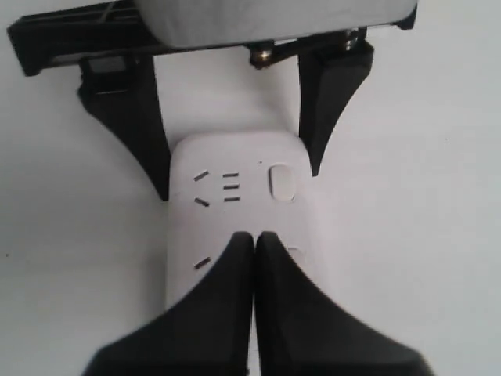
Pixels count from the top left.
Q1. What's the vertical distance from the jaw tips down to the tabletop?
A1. The drop is 3.0 in.

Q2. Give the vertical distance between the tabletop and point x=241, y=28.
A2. It's 5.2 in up.

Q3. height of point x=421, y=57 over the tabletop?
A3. It's 0.0 in up.

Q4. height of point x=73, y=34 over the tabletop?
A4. It's 3.2 in up.

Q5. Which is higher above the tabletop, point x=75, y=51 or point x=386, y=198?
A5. Point x=75, y=51 is higher.

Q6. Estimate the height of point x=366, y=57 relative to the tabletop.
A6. It's 3.0 in up.

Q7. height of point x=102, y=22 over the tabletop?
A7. Its height is 3.4 in.

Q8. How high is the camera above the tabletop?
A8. It's 7.8 in up.

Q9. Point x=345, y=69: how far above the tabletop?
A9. It's 2.9 in up.

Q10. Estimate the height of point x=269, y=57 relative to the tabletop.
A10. Its height is 3.4 in.

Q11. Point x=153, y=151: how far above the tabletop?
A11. Its height is 1.4 in.

